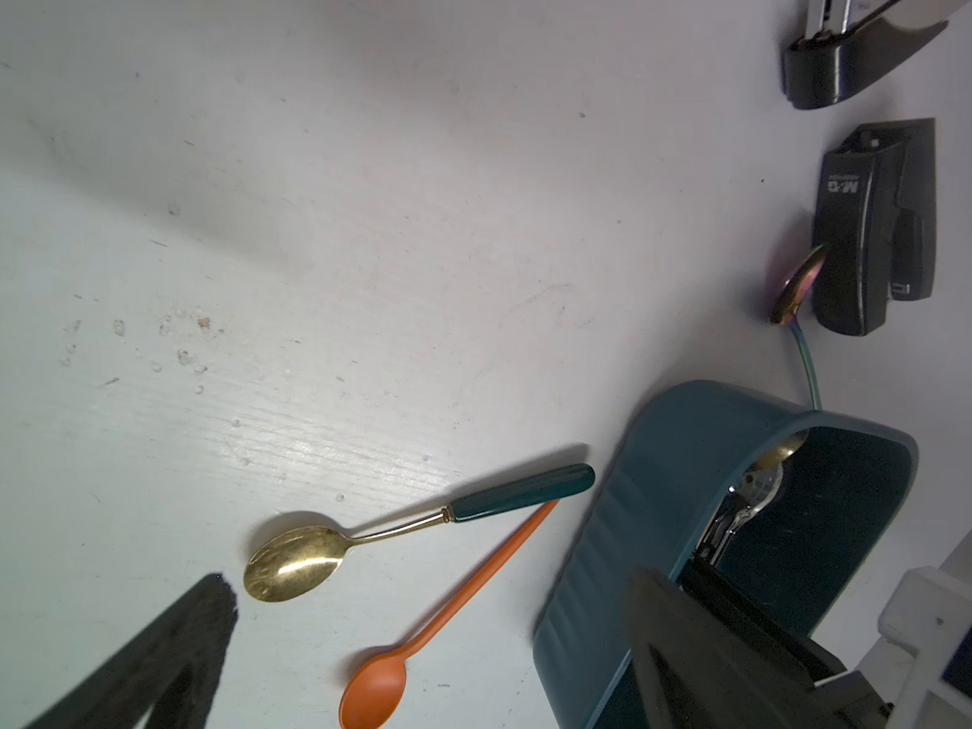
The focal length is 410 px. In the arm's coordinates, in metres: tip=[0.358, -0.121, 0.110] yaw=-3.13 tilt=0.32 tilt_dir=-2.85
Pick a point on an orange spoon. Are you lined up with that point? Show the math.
Orange spoon: at (370, 691)
Where the gripper would land: (367, 396)
Offset right in the image ~ -0.011 m
Offset up in the image ~ -0.183 m
Image right, in the arm's axes = (cos(yaw), sin(yaw)) = (cos(-3.13), sin(-3.13)) = (-1.000, -0.012)
Image up, in the arm's axes = (-sin(yaw), cos(yaw)) = (0.012, -1.000)
Move = offset right * image right + offset up * image up = -0.011 * (-1.000, -0.012) + (-0.183) * (0.012, -1.000) = (0.009, 0.183) m
New position = tip + move = (0.358, -0.121) + (0.009, 0.183) = (0.367, 0.062) m
Distance to move = sqrt(0.009**2 + 0.183**2) = 0.183 m
Lined up (within 0.02 m)? 0.183 >= 0.02, so no
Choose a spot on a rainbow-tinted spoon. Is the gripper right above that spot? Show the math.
Rainbow-tinted spoon: at (800, 284)
Where the gripper would land: (367, 396)
Offset right in the image ~ 0.239 m
Offset up in the image ~ 0.033 m
Image right, in the arm's axes = (cos(yaw), sin(yaw)) = (cos(-3.13), sin(-3.13)) = (-1.000, -0.012)
Image up, in the arm's axes = (-sin(yaw), cos(yaw)) = (0.012, -1.000)
Move = offset right * image right + offset up * image up = 0.239 * (-1.000, -0.012) + 0.033 * (0.012, -1.000) = (-0.239, -0.036) m
New position = tip + move = (0.358, -0.121) + (-0.239, -0.036) = (0.119, -0.157) m
Distance to move = sqrt((-0.239)**2 + (-0.036)**2) = 0.242 m
Lined up (within 0.02 m)? 0.242 >= 0.02, so no
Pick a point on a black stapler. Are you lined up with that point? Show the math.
Black stapler: at (873, 226)
Where the gripper would land: (367, 396)
Offset right in the image ~ 0.252 m
Offset up in the image ~ 0.062 m
Image right, in the arm's axes = (cos(yaw), sin(yaw)) = (cos(-3.13), sin(-3.13)) = (-1.000, -0.012)
Image up, in the arm's axes = (-sin(yaw), cos(yaw)) = (0.012, -1.000)
Move = offset right * image right + offset up * image up = 0.252 * (-1.000, -0.012) + 0.062 * (0.012, -1.000) = (-0.251, -0.065) m
New position = tip + move = (0.358, -0.121) + (-0.251, -0.065) = (0.107, -0.186) m
Distance to move = sqrt((-0.251)**2 + (-0.065)**2) = 0.259 m
Lined up (within 0.02 m)? 0.259 >= 0.02, so no
